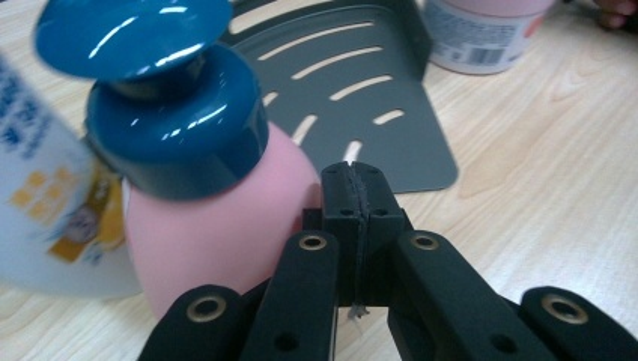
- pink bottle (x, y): 226,226
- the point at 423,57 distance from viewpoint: 26 cm
